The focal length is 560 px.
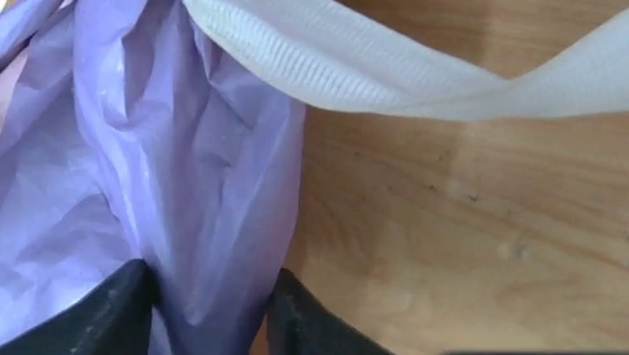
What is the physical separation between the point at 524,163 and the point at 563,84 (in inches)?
0.80

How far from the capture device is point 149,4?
0.369ft

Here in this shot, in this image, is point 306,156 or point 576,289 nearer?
point 576,289

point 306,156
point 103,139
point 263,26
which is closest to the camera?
point 263,26

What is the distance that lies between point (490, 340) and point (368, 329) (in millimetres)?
31

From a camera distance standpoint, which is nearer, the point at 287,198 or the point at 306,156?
the point at 287,198

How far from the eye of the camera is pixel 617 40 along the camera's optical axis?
110mm

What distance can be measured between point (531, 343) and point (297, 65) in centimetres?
8.4

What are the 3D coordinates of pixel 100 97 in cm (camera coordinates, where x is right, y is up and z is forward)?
(-4.5, 1.7, 11.2)

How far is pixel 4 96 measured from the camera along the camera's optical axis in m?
0.123

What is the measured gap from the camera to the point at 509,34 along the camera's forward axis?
0.126m

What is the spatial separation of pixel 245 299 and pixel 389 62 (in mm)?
59

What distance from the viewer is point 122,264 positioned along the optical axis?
0.131 metres

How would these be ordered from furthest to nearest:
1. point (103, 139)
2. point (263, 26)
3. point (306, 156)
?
point (306, 156)
point (103, 139)
point (263, 26)

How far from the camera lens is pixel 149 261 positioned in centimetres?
11.9

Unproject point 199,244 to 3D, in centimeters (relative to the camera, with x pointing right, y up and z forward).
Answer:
(-2.5, -1.4, 11.7)

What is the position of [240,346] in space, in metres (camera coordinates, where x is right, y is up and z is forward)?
(-0.017, -0.039, 0.127)

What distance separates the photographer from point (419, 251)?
142 millimetres

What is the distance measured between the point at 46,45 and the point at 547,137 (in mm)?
111

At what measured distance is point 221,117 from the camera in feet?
0.387

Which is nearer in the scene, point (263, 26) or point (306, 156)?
point (263, 26)

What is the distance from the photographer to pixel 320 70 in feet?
0.307

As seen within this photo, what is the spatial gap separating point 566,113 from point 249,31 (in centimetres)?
6.4
